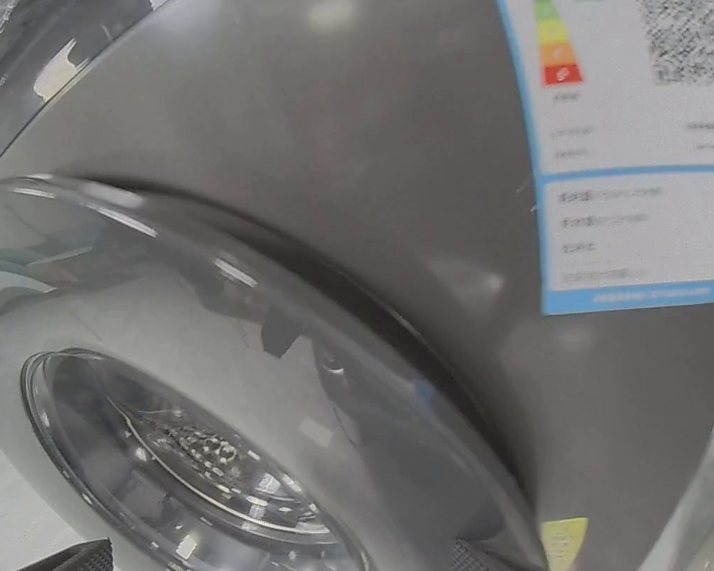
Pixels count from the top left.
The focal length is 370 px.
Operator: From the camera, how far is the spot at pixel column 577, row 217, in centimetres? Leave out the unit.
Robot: 9.6
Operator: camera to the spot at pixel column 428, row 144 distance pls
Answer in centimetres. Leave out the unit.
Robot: 9.9
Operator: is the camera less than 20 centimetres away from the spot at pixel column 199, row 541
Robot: no
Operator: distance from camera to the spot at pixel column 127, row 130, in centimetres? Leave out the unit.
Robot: 11.4
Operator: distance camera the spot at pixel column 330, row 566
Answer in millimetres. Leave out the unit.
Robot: 271
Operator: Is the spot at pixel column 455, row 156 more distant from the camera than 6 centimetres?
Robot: yes
